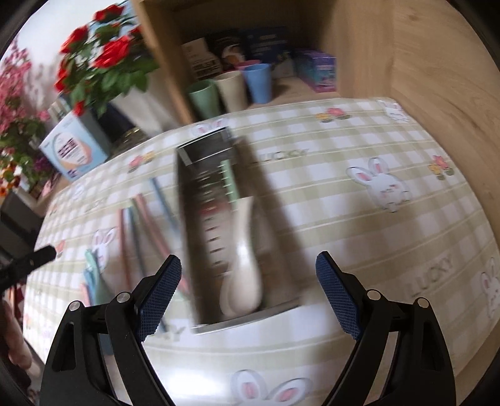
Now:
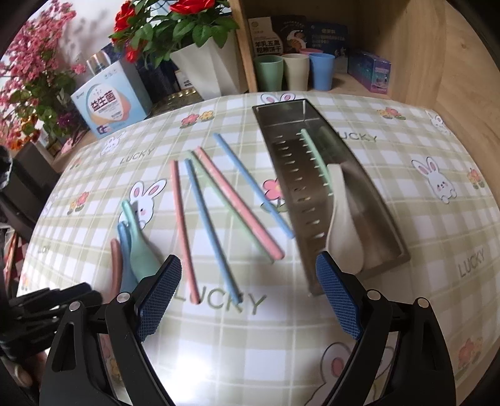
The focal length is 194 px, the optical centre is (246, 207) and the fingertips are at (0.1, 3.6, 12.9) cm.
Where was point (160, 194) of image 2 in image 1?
[112, 242]
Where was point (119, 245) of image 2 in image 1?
[87, 288]
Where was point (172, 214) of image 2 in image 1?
[120, 260]
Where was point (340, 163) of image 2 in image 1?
[249, 196]
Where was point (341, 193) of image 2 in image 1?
[244, 230]
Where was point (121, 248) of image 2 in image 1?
[89, 290]
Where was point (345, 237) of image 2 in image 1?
[242, 277]
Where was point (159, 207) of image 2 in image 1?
[112, 254]
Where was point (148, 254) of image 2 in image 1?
[106, 295]
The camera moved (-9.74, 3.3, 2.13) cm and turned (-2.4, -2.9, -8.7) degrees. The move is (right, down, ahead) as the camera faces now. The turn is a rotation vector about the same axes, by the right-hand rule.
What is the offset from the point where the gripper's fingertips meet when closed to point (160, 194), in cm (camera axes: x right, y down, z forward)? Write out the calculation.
Same point in image 1: (112, 242)
Lens distortion: too large to triangulate
Depth ~ 26.2 cm
Right of the camera ~ -12.5 cm
Down from the camera ~ -1.9 cm
Offset = (right, down, depth) - fingertips = (-12.5, -1.9, 26.2) - (0.1, 3.6, 12.9) = (-12.6, -5.5, 13.3) cm
Is that point where the fingertips would close? no
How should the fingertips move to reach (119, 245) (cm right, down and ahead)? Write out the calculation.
Same point in image 1: (87, 288)
Lens distortion: too large to triangulate
Depth ~ 21.1 cm
Right of the camera ~ -16.7 cm
Down from the camera ~ 5.0 cm
Offset = (right, down, depth) - fingertips = (-16.7, 5.0, 21.1) - (0.1, 3.6, 12.9) = (-16.8, 1.4, 8.2) cm
Is that point where the fingertips would close? no
